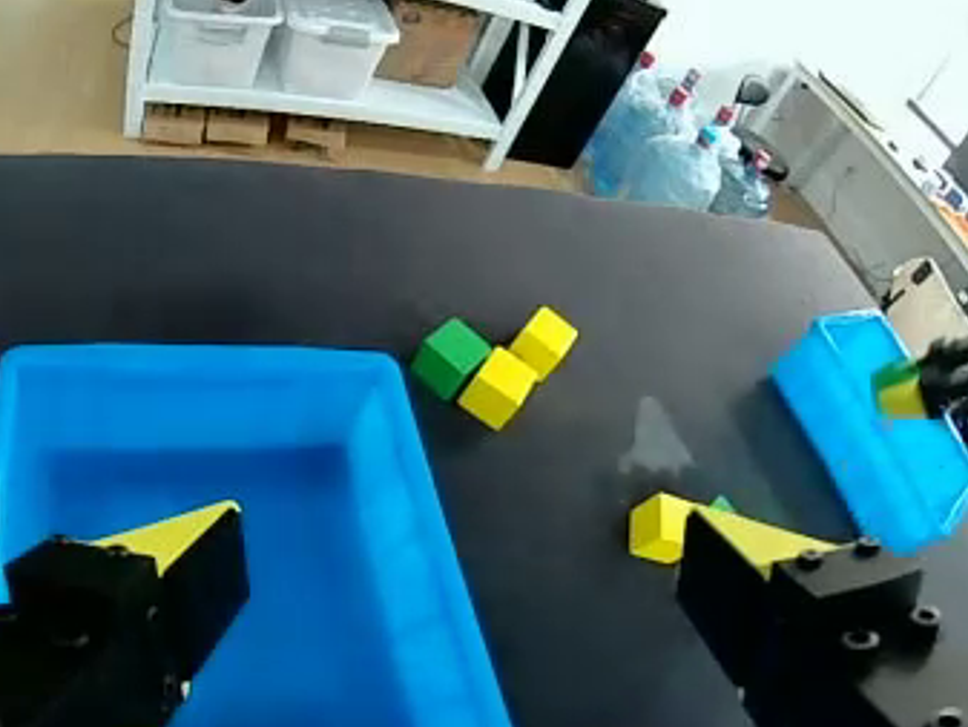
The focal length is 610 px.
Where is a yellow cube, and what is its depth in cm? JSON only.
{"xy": [501, 383], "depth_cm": 33.5}
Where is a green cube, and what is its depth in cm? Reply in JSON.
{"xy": [455, 352], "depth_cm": 33.9}
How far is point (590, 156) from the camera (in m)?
2.104
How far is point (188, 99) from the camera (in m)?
1.389
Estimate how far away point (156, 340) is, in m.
0.294
